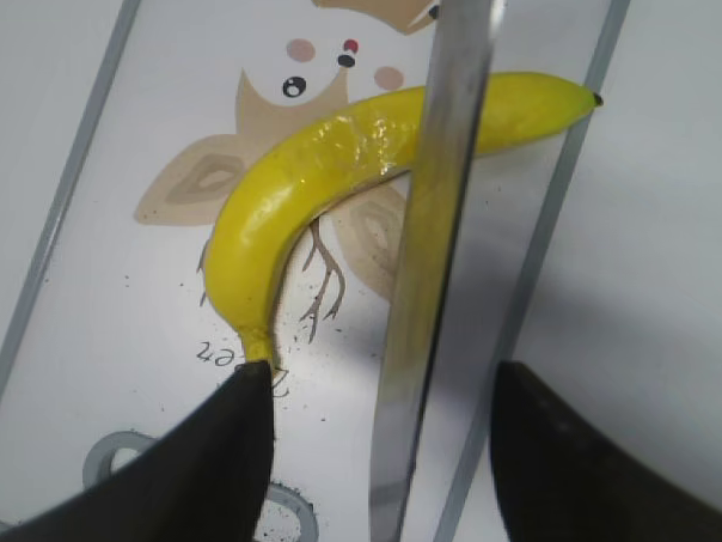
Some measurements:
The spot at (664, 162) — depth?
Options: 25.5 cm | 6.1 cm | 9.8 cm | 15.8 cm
25.5 cm
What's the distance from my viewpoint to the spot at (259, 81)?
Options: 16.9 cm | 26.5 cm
26.5 cm
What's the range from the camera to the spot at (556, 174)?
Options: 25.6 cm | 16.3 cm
25.6 cm
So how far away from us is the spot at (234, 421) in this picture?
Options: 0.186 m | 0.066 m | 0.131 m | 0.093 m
0.093 m
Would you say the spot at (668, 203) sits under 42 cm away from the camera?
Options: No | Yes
Yes
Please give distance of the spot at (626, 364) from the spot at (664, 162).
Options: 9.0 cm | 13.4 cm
9.0 cm
